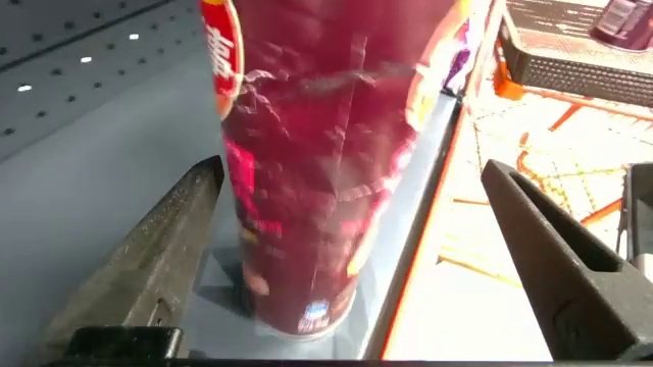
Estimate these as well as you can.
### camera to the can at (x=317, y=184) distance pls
8.7 cm

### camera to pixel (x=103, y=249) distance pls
19.9 cm

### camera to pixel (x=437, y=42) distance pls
6.5 cm

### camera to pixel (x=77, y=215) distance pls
21.1 cm

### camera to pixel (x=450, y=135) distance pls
32.7 cm

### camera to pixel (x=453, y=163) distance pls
30.2 cm

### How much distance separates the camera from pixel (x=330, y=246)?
11.0 cm

